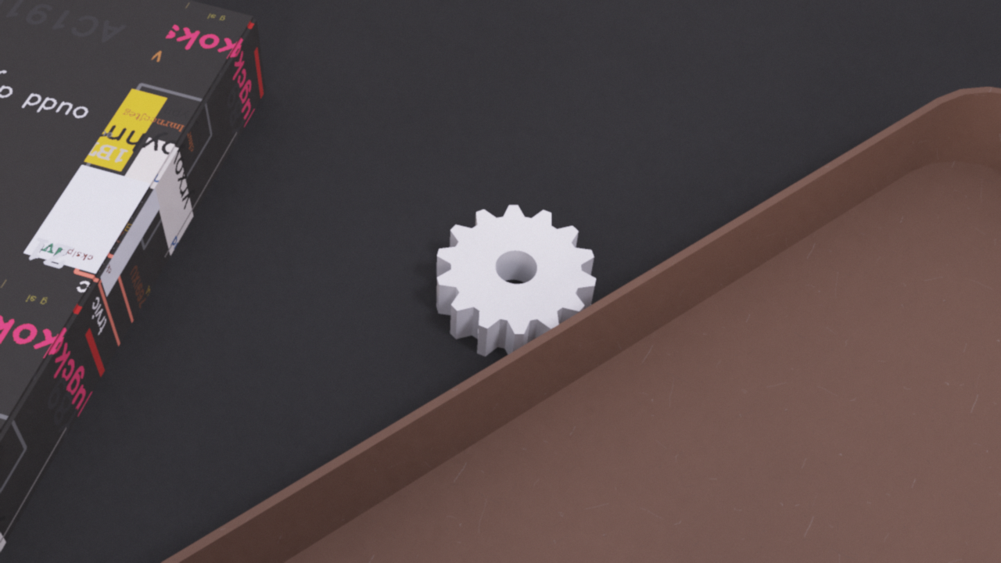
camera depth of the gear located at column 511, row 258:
342 millimeters.
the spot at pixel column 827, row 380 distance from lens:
333 millimeters.
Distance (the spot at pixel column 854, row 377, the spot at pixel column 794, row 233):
43 millimeters.
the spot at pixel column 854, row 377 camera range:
333 millimeters.
